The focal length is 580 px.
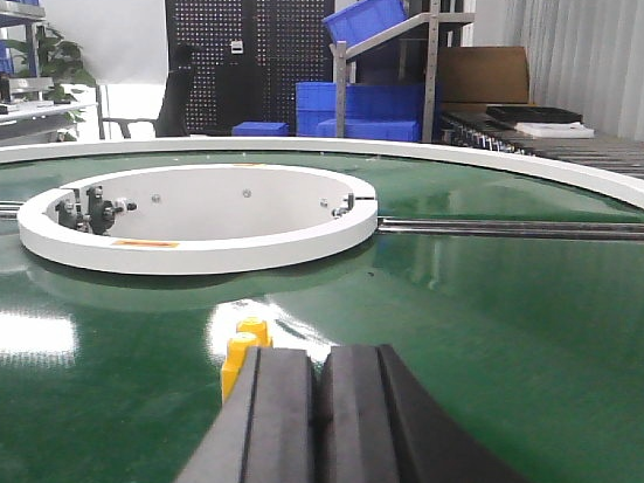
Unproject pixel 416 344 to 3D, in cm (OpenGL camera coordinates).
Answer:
(8.8, -9.6, -54.4)

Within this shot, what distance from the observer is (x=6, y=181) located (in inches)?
50.49

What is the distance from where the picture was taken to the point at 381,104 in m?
3.217

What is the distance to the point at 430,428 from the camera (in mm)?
93

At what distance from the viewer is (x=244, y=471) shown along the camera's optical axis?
8.3 centimetres

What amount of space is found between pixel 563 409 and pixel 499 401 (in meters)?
0.047

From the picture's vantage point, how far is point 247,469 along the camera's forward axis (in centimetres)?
8.4

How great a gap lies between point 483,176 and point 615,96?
1.771 meters

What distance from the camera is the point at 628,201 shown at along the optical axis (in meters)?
1.106

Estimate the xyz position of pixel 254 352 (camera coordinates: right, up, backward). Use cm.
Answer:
(-1.3, -2.2, -11.6)

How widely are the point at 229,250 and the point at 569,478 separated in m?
0.463

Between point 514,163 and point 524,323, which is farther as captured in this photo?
point 514,163

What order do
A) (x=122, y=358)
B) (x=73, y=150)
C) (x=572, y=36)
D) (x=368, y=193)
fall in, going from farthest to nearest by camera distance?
(x=572, y=36)
(x=73, y=150)
(x=368, y=193)
(x=122, y=358)

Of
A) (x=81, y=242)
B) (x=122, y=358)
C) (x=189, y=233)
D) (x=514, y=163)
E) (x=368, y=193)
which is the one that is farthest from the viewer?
(x=514, y=163)

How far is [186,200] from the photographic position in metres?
1.273

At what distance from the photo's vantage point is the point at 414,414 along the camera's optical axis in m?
0.097

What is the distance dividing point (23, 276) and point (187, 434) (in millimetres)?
416

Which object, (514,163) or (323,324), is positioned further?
(514,163)

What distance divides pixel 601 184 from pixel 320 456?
1256 millimetres

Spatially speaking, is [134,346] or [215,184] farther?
[215,184]

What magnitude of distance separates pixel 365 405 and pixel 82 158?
1.688 meters

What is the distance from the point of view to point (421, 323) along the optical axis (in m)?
0.590

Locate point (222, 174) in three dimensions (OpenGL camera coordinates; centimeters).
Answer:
(-22.4, 15.0, -130.2)
